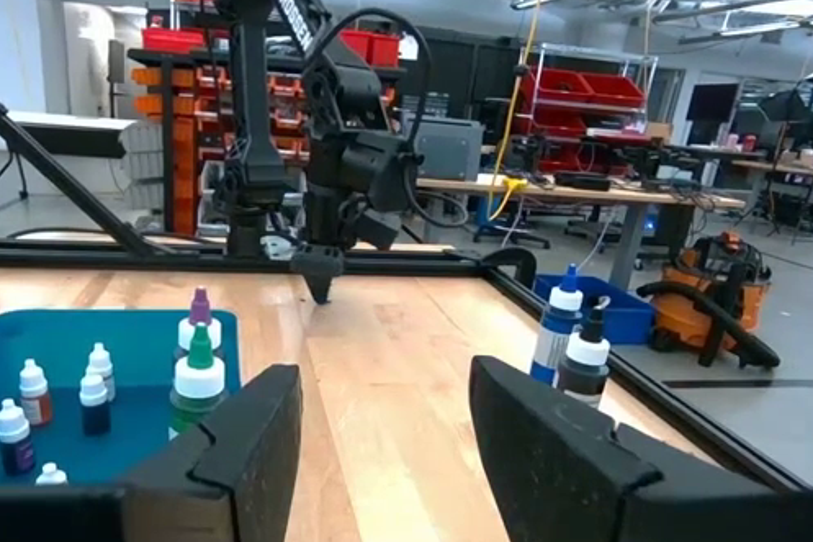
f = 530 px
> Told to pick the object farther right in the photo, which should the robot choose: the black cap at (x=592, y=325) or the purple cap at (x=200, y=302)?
The black cap.
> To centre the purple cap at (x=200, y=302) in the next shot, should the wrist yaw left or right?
Left.
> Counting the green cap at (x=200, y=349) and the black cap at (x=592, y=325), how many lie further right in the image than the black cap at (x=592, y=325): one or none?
None.
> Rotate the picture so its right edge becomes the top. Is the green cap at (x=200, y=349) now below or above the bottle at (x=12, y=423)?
Above.
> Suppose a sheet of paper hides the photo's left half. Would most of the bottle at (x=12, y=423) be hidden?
Yes.
